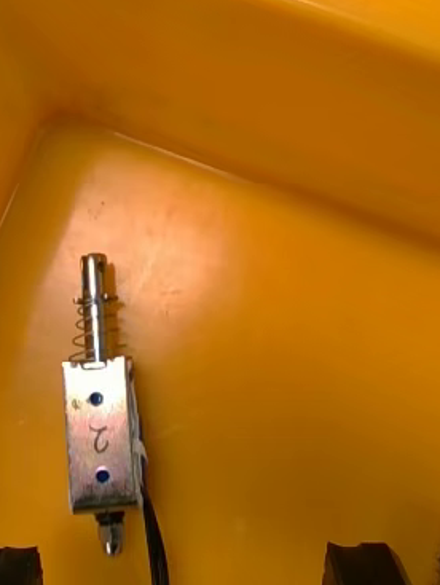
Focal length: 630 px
(1) How far is the surface at x=180, y=177 from where the picture was taken? Tell me briefly.
Solution: The distance between the lens and the surface at x=180, y=177 is 0.146 m.
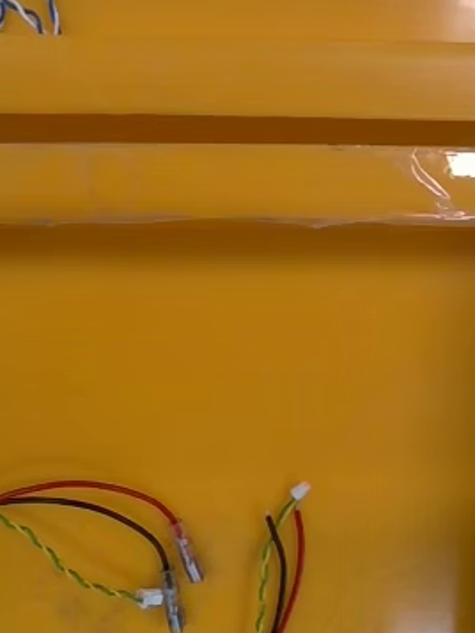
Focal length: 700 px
(2) How far is the surface at x=160, y=630 from where the picture was taken? Tell me briefly.
Solution: The distance between the lens and the surface at x=160, y=630 is 0.233 m.
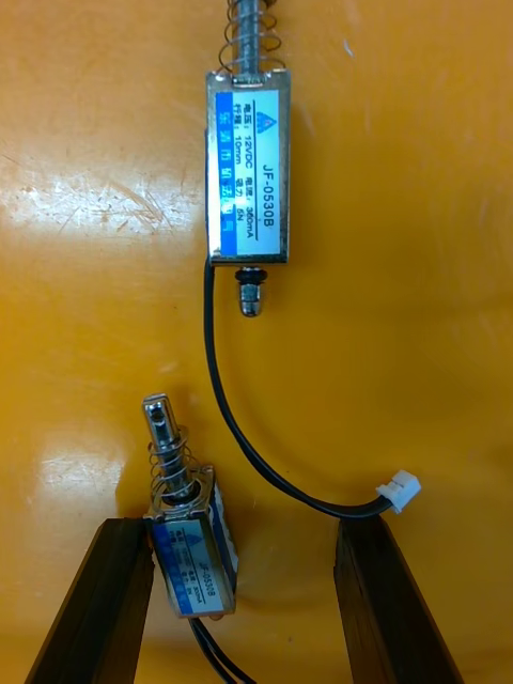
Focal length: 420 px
(3) How far is the surface at x=63, y=366 from where the picture was taken? Tell me briefly.
Solution: The distance between the lens and the surface at x=63, y=366 is 0.093 m.
